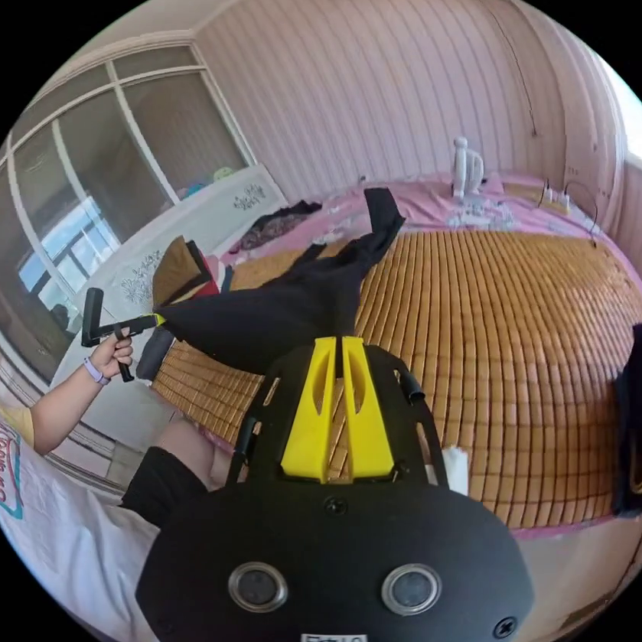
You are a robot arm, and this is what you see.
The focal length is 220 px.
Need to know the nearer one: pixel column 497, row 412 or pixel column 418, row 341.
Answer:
pixel column 497, row 412
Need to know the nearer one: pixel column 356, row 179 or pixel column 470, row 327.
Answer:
pixel column 470, row 327
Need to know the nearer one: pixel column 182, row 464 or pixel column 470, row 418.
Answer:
pixel column 470, row 418
